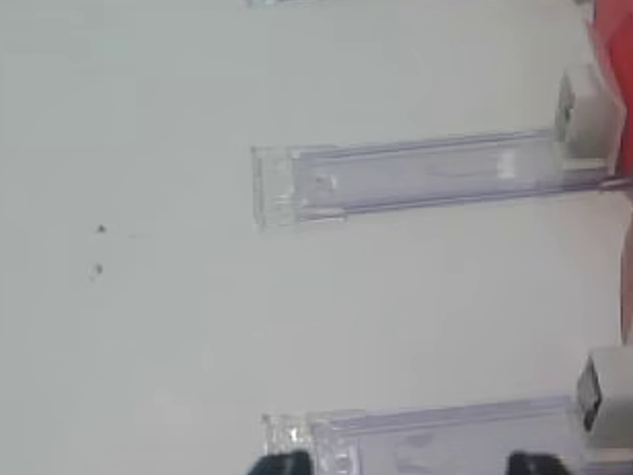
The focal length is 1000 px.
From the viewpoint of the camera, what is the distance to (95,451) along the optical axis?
1.165ft

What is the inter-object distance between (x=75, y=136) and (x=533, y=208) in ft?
0.655

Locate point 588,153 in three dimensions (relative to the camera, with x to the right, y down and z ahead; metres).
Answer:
(0.111, -0.034, 0.404)

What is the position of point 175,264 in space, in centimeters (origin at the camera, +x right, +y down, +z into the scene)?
(-5.5, 1.1, 40.2)

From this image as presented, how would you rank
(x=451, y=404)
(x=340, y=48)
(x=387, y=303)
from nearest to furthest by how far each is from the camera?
1. (x=451, y=404)
2. (x=387, y=303)
3. (x=340, y=48)

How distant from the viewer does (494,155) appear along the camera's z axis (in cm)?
42.3

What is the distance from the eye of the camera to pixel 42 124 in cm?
45.6

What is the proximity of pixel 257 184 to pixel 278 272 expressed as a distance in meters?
0.047

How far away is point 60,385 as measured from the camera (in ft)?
1.223

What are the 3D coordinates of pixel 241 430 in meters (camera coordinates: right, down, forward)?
(-0.026, 0.068, 0.355)

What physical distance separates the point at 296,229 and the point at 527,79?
0.426 feet

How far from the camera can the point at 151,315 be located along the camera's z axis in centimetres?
38.8

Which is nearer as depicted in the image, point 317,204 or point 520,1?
point 317,204

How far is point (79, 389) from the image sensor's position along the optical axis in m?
0.371

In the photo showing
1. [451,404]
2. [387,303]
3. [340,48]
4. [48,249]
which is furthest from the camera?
[340,48]

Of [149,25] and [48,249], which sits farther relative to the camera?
[149,25]

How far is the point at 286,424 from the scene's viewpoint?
0.354 m

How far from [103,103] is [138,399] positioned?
0.506 ft

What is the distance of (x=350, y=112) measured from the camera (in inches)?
17.53

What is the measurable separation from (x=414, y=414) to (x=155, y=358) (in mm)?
98

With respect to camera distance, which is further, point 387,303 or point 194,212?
point 194,212

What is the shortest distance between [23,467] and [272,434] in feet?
0.278

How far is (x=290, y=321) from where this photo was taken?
1.248 feet
